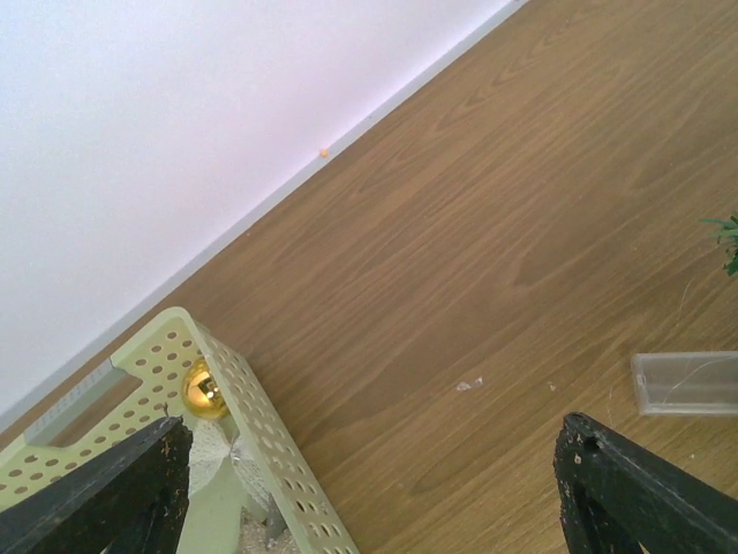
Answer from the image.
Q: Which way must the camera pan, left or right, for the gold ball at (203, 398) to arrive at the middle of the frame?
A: Left
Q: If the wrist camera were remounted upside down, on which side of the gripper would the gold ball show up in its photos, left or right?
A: Right
